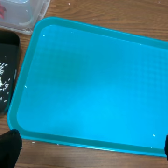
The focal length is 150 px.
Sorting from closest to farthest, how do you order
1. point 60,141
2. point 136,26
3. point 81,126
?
1. point 60,141
2. point 81,126
3. point 136,26

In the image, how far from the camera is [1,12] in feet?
1.163

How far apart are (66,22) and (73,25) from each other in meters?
0.020

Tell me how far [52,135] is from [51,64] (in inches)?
6.43

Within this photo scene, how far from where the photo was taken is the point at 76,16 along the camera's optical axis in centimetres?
42.5

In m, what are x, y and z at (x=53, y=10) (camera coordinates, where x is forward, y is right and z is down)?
(0.421, -0.083, -0.202)

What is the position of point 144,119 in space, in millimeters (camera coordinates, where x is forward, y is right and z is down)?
(355, 147, 86)

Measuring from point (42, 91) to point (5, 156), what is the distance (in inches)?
10.73

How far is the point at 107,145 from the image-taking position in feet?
1.056

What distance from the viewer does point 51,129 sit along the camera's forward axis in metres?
0.327

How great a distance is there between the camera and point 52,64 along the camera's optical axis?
14.63 inches

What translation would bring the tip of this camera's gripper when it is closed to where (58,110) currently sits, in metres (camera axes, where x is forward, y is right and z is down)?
(0.246, -0.062, 0.024)

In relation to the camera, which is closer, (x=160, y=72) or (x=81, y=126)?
(x=81, y=126)

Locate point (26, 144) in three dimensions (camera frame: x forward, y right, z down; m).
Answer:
(0.316, -0.117, 0.124)

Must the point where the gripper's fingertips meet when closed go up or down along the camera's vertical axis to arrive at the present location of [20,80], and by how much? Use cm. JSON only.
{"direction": "up", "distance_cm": 4.1}

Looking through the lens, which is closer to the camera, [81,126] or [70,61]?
[81,126]

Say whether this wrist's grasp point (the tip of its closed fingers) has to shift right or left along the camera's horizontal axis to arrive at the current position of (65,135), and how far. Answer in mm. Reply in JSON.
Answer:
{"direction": "left", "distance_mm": 44}

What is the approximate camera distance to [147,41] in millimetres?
417

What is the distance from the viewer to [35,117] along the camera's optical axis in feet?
1.086

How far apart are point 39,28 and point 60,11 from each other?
0.084 meters

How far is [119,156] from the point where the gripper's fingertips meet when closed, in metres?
0.275

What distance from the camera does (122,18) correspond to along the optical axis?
1.457 feet

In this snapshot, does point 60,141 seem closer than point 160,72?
Yes

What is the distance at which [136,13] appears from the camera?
18.01 inches

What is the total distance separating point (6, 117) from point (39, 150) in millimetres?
99

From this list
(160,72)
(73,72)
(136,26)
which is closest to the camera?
(73,72)

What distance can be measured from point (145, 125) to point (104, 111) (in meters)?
0.103
